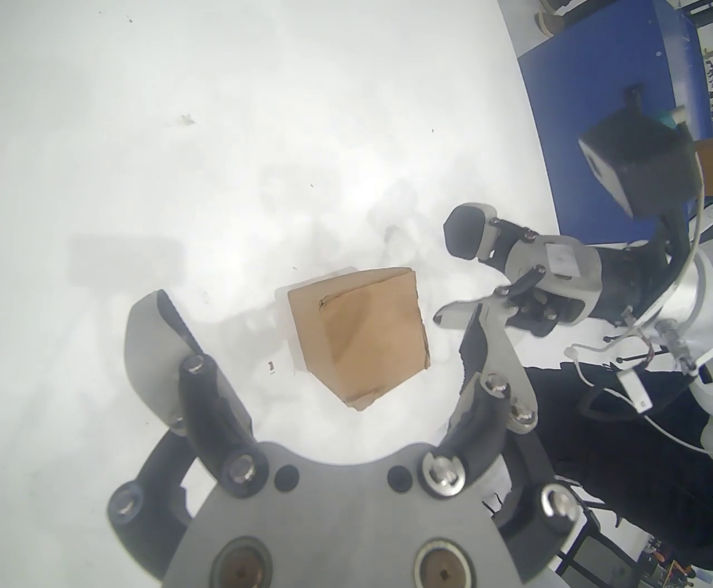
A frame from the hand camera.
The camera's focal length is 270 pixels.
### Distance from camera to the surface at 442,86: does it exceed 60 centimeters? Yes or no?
no

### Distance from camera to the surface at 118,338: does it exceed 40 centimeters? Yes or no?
no

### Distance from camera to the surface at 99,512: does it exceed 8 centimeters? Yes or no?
yes

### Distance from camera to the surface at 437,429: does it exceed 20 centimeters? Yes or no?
yes

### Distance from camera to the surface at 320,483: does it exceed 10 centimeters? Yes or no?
no

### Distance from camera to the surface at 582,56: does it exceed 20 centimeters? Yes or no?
yes

